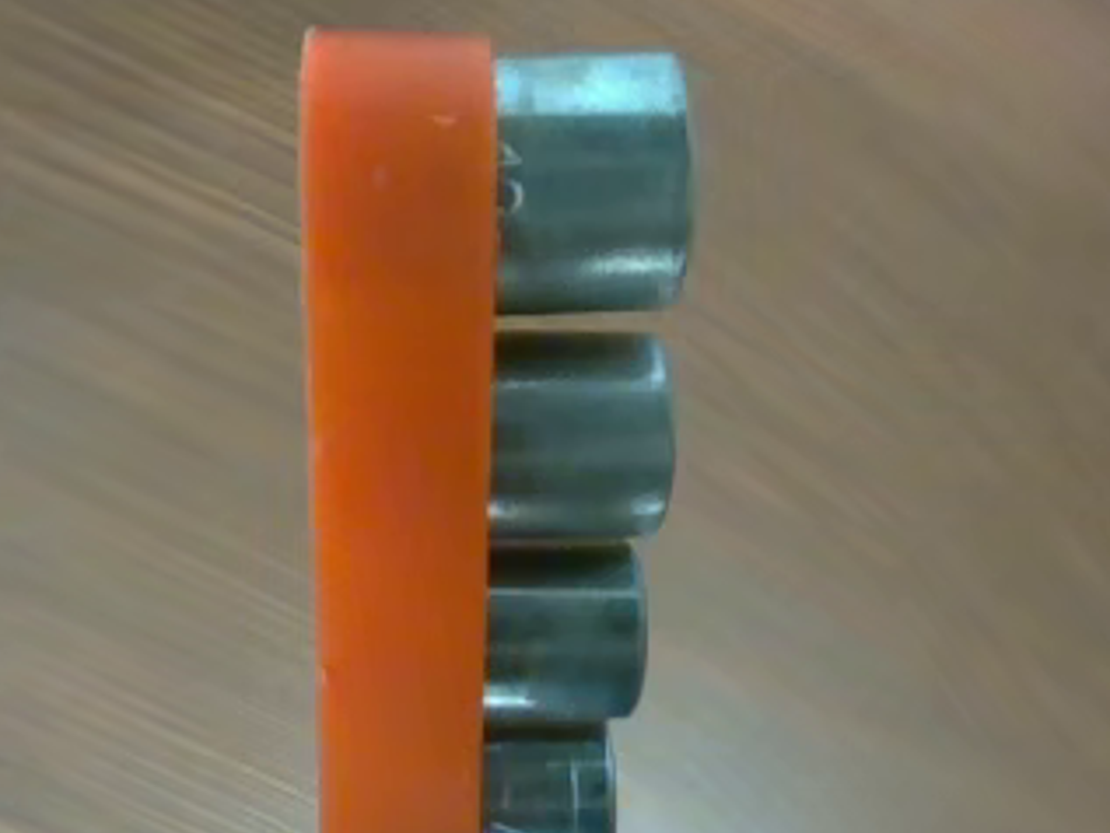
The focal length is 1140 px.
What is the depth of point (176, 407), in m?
0.26
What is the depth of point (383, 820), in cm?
7.5
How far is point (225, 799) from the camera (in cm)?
26.6
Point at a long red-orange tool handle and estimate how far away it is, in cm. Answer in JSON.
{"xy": [397, 89], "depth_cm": 6.5}
